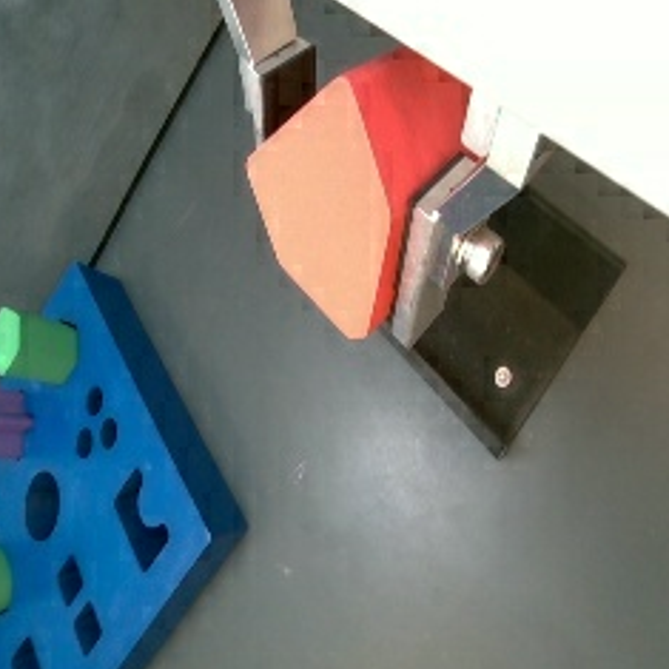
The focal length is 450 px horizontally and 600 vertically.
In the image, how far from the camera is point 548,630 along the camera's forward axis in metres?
0.267

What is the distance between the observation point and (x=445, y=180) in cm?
11.4

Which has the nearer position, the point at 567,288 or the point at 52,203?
the point at 567,288

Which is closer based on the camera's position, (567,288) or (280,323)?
(567,288)

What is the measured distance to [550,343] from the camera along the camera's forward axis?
281mm

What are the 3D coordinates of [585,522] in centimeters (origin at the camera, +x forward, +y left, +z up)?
(26.8, -14.8, -8.4)

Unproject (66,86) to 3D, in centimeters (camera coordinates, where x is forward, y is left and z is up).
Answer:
(38.9, 24.1, 16.8)

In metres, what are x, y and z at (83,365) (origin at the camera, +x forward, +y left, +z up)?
(0.362, 0.209, -0.020)

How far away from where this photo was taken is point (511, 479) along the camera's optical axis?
0.285 metres

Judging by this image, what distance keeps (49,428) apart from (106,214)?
6.35 inches

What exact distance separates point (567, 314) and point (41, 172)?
1.463ft

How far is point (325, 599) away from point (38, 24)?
0.427 meters

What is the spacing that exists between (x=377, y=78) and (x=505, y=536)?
24.2cm

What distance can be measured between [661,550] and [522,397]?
94 mm

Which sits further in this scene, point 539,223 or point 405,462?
point 405,462

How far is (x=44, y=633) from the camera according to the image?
0.340 metres

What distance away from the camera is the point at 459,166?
116mm

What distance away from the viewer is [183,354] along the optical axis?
15.26 inches

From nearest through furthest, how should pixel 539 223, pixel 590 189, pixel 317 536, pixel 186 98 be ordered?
pixel 539 223 < pixel 590 189 < pixel 317 536 < pixel 186 98

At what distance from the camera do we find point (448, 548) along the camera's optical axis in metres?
0.292

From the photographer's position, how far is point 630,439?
265 mm

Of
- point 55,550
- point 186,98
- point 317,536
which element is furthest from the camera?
point 186,98

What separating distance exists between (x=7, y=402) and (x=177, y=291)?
0.526 feet
